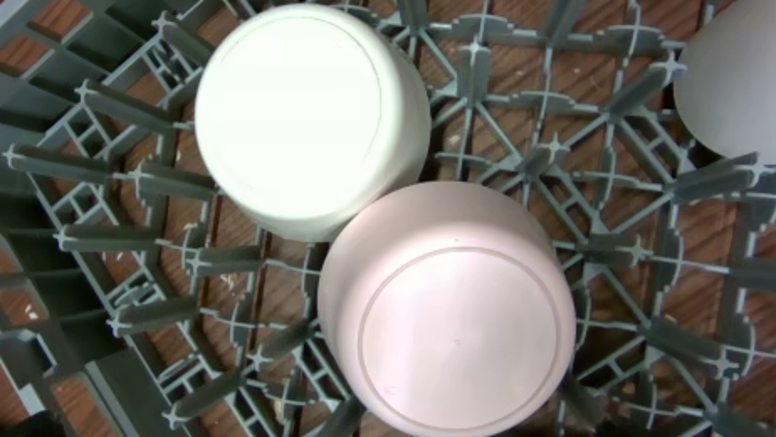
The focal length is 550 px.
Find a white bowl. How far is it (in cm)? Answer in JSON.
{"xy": [311, 105], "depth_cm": 23.8}
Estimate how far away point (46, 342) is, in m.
0.29
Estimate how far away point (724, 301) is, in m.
0.28
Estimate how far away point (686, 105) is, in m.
0.26
